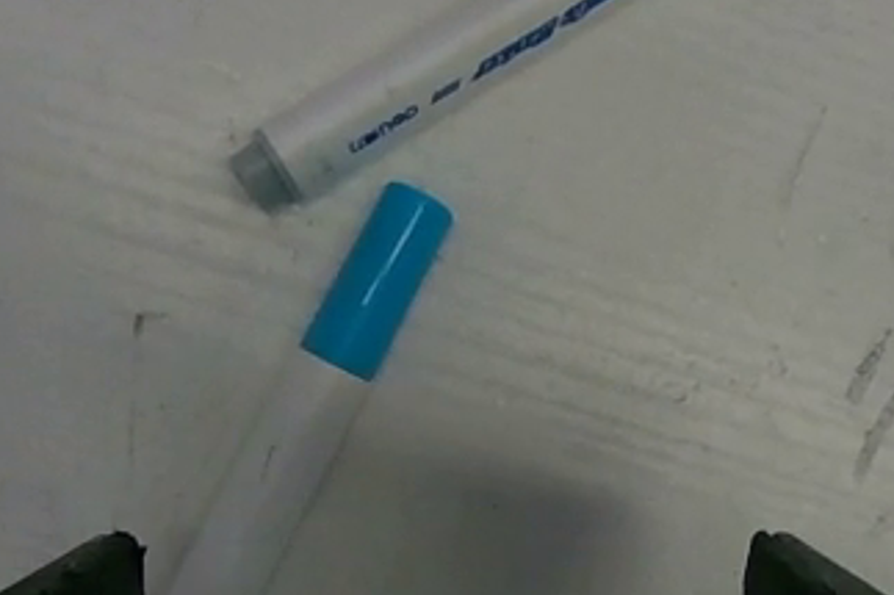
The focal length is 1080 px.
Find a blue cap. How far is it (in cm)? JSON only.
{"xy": [372, 297], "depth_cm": 16.8}
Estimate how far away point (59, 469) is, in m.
0.169
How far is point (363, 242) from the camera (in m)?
0.170
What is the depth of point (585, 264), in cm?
18.1
